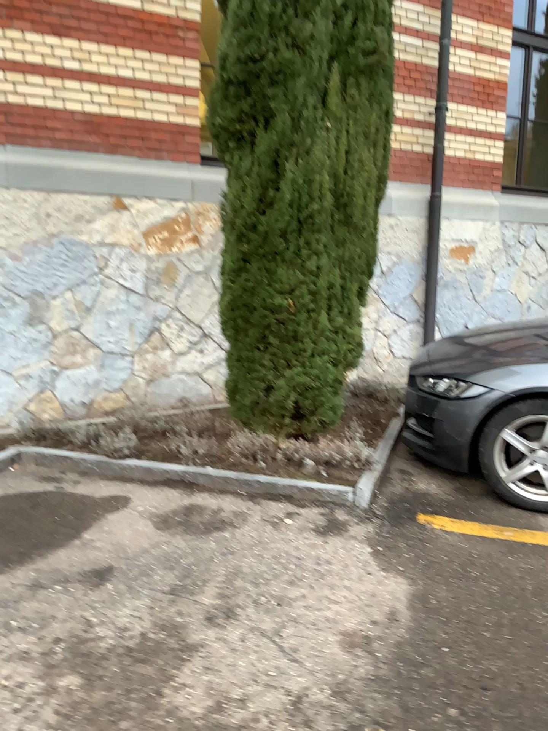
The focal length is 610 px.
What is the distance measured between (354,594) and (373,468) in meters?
1.03

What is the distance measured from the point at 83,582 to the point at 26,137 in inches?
125

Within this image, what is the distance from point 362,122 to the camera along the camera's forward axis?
3479mm

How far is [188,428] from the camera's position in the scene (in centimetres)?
398

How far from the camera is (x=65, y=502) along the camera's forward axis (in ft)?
10.8

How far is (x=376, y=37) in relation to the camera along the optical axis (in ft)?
11.0

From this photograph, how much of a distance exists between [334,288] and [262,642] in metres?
2.03

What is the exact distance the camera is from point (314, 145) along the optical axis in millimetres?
3371

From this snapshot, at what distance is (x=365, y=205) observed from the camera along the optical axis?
3.62 metres

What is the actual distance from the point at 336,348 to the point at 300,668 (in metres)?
1.97

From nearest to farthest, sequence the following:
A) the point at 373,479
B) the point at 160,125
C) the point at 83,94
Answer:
the point at 373,479 → the point at 83,94 → the point at 160,125

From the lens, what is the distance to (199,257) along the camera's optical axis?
4.97 meters

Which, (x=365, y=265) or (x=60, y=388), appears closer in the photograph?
(x=365, y=265)

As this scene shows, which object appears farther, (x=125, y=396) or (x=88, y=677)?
(x=125, y=396)

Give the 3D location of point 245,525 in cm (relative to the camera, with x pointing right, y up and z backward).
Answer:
(-14, -84, -306)

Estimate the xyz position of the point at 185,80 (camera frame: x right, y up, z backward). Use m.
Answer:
(-0.68, 2.16, -4.74)

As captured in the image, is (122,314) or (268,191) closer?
(268,191)

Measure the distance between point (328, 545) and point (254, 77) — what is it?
2507 millimetres

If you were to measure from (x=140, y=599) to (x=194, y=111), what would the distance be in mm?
3770

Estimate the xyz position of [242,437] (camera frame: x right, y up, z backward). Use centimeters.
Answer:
(-19, -50, -381)

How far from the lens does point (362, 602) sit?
2.40 meters

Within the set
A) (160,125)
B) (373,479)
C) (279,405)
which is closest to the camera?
(373,479)

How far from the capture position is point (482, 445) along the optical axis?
11.0 ft
